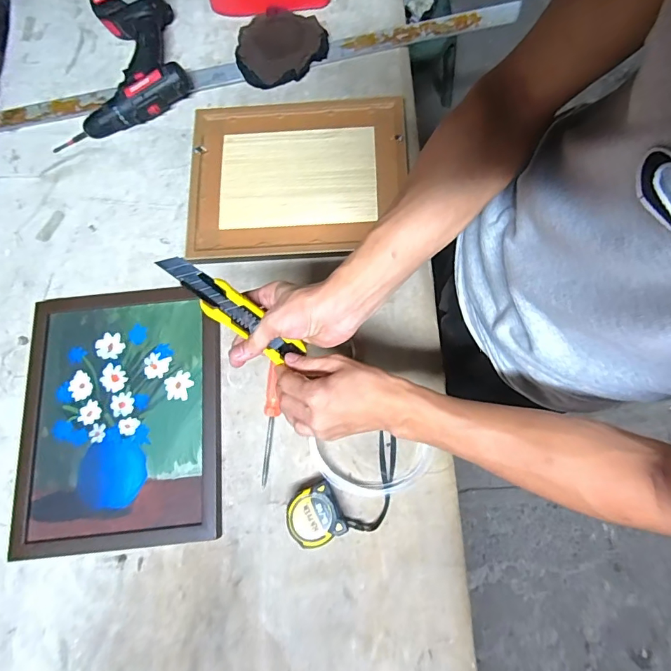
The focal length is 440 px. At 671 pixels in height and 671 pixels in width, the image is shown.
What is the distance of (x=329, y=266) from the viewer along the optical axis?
2.154 ft

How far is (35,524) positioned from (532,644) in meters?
1.21

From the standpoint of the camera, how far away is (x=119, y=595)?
0.59 m

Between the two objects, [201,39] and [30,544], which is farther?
[201,39]

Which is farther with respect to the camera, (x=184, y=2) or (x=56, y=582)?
(x=184, y=2)

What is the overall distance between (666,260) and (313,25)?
0.74 meters

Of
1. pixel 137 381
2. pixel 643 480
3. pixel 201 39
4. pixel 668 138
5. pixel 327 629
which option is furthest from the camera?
pixel 201 39

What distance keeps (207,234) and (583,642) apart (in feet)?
4.56

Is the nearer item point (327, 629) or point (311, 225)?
point (327, 629)

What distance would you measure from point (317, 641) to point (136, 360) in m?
0.43

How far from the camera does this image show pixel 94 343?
64.5 cm

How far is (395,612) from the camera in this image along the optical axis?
0.56m

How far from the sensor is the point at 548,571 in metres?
1.21

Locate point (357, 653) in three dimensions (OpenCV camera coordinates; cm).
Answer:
(3.1, 38.3, 55.6)

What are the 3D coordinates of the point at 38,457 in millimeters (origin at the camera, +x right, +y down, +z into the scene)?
(-386, 156, 618)

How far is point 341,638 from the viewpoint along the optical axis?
1.845ft

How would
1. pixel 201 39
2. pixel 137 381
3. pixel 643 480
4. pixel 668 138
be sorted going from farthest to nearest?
pixel 201 39 → pixel 137 381 → pixel 643 480 → pixel 668 138

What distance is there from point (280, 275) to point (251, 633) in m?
0.47

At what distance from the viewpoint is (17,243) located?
707 mm

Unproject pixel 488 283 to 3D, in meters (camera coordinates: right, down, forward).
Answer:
(0.168, -0.059, 0.458)

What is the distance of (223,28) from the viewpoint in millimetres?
752

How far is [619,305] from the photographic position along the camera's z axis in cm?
27.0

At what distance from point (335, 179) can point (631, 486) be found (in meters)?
0.54
